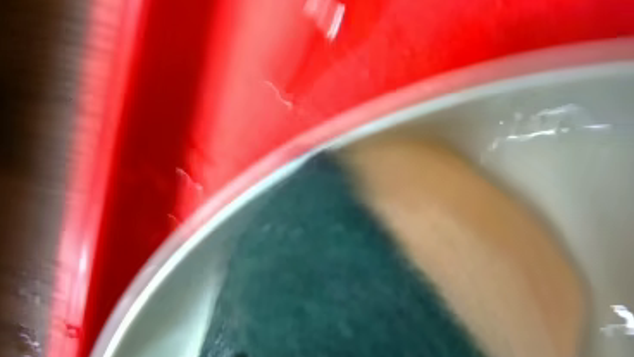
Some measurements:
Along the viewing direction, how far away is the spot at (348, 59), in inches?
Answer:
Roughly 3.7 inches from the viewpoint.
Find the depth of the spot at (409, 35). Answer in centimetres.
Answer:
The depth is 9.2 centimetres.
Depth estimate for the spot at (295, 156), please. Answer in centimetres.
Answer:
The spot at (295, 156) sits about 9.7 centimetres away.
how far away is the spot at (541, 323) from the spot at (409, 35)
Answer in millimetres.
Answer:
Close to 51 millimetres.
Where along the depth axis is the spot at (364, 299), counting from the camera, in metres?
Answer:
About 0.083 metres from the camera.
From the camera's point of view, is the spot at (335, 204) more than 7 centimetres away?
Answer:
yep
